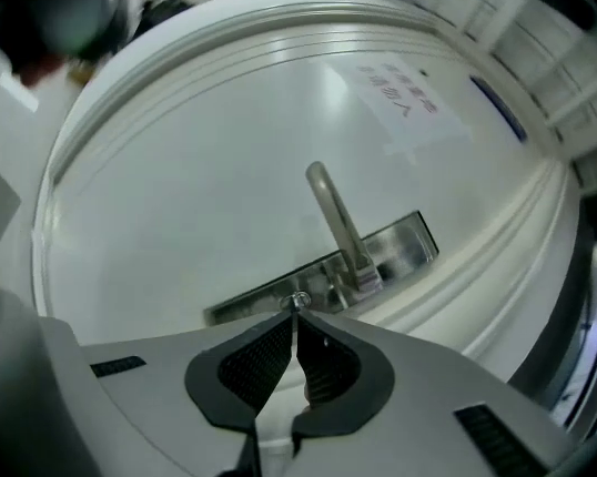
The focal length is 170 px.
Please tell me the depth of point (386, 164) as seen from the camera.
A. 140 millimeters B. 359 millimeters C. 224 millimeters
C. 224 millimeters
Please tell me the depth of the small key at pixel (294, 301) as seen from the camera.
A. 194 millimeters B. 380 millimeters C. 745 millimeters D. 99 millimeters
A. 194 millimeters
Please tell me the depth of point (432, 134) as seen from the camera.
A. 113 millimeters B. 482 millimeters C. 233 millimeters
C. 233 millimeters
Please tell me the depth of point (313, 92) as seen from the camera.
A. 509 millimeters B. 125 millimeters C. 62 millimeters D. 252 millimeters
D. 252 millimeters
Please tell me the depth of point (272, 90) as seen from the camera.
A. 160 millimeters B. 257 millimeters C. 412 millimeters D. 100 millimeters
B. 257 millimeters
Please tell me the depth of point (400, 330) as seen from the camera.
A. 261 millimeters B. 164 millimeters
B. 164 millimeters
